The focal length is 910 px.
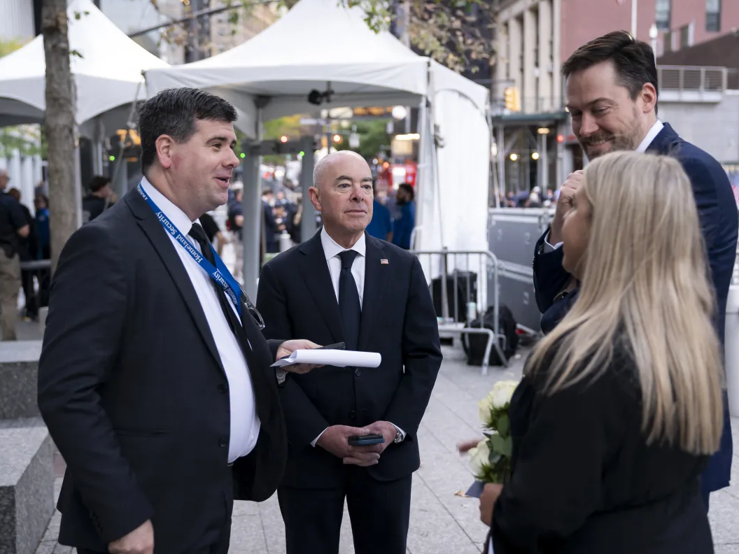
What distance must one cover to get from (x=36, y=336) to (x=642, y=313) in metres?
12.2

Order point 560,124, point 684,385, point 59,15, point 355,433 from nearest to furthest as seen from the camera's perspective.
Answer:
point 684,385 → point 355,433 → point 59,15 → point 560,124

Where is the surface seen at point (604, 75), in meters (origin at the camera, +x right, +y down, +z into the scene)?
(0.71, -0.61, 2.73)

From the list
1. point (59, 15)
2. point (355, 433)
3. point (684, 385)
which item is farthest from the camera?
point (59, 15)

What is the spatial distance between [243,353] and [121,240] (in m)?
0.51

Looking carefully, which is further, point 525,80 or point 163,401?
point 525,80

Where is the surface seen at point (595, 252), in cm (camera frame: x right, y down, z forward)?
(48, -5, 193)

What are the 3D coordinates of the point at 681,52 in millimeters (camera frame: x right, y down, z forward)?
(19869, -14306, 57479)

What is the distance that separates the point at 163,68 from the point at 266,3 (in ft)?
22.7

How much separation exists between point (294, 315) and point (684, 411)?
1.84 m

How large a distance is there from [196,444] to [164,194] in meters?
0.72

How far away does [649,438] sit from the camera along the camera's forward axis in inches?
72.6

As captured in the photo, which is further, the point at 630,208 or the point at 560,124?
the point at 560,124

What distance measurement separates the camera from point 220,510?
8.52 ft

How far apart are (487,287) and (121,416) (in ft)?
31.0

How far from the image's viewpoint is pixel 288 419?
131 inches

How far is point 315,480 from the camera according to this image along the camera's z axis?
132 inches

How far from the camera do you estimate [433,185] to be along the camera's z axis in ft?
37.4

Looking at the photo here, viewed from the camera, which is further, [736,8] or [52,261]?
[736,8]

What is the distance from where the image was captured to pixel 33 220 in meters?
14.8

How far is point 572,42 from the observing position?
58.0 meters

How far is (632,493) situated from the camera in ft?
6.28

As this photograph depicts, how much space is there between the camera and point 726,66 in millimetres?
51459
